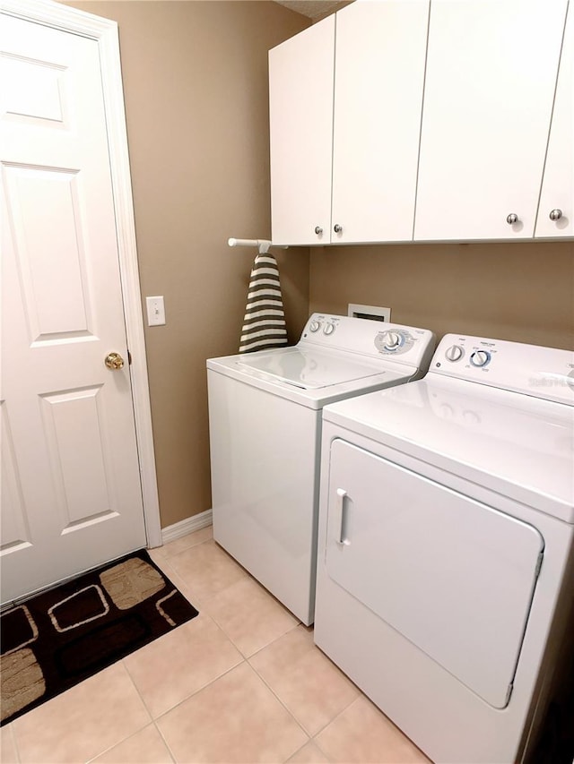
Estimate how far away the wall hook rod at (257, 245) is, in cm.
195.1
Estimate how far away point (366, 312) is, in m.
2.047
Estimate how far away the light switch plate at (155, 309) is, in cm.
185.4
